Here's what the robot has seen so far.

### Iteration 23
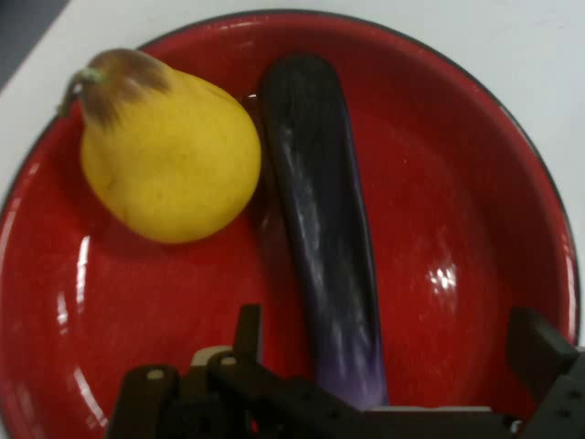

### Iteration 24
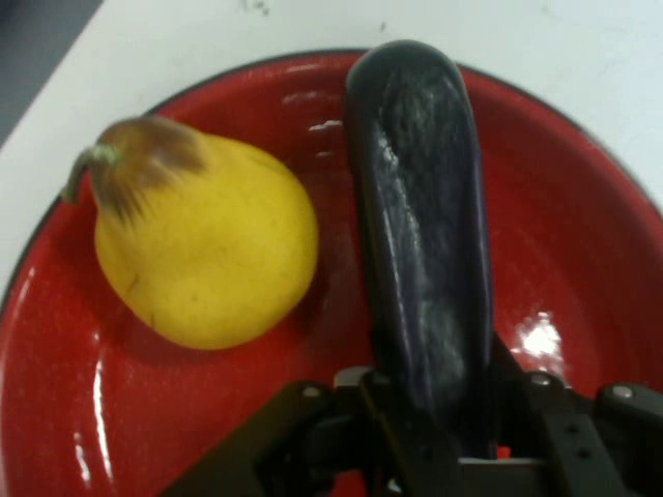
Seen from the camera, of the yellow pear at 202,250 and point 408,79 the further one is the yellow pear at 202,250.
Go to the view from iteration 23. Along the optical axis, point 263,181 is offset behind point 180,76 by 4.6 centimetres.
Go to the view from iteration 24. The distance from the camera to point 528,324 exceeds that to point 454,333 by 8.5 centimetres.
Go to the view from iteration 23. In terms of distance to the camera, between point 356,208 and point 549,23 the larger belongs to point 549,23.
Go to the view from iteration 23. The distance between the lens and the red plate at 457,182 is 26.2 centimetres.
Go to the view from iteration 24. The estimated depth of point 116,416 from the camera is 24.0 centimetres.
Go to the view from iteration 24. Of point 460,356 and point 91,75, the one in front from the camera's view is point 460,356.
